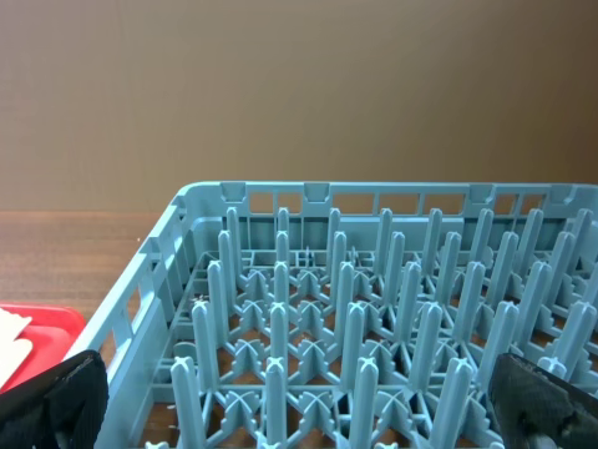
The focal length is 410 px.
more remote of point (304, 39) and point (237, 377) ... point (304, 39)
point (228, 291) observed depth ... 40.2 centimetres
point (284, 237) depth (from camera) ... 43.5 centimetres
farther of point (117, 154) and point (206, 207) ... point (117, 154)
